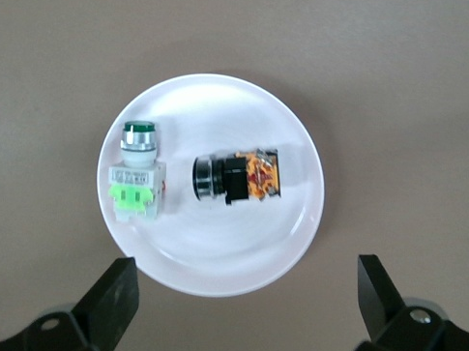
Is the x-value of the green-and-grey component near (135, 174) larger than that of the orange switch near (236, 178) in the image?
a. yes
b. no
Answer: b
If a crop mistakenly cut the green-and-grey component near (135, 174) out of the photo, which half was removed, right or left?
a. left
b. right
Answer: a
